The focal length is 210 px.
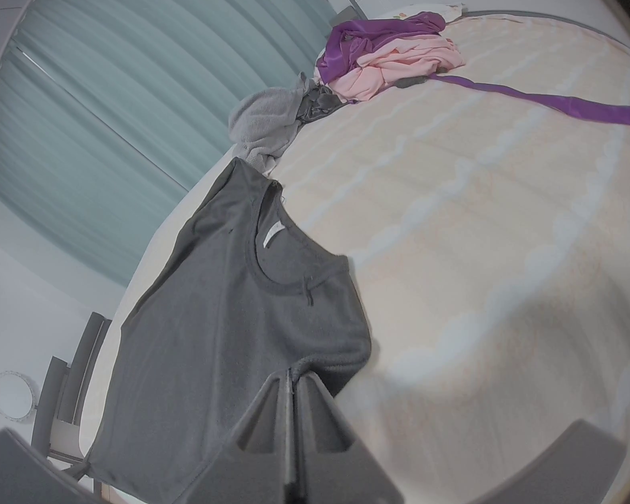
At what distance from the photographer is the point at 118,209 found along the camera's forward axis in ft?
4.366

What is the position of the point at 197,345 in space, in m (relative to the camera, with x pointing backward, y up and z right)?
(-0.183, -0.098, -0.122)

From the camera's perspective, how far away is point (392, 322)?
0.106 m

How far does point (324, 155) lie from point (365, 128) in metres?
0.066

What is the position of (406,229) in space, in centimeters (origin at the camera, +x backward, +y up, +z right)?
(-13.4, 1.5, 6.1)

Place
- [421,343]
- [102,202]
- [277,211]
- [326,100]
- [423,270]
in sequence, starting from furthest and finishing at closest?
[102,202] > [326,100] > [277,211] > [423,270] > [421,343]

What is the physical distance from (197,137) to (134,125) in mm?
501

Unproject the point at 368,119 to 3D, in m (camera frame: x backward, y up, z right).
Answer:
(-0.262, 0.184, 0.078)

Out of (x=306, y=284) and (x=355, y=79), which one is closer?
(x=306, y=284)

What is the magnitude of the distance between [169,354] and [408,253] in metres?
0.285

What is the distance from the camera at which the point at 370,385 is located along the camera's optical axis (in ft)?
0.299

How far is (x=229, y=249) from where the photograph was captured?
0.235 meters

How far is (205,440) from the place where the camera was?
10.6 centimetres

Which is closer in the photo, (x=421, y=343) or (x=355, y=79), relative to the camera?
(x=421, y=343)

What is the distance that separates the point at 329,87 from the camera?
35.1 cm

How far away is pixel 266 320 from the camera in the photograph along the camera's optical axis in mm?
148

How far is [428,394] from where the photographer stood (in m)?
0.075

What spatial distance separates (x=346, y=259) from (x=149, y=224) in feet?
6.777

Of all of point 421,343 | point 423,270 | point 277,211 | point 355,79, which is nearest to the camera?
point 421,343

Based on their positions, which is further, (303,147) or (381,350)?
(303,147)

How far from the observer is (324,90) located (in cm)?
37.1

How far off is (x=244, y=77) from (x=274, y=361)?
1.613m

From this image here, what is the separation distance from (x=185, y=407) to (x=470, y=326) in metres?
0.228
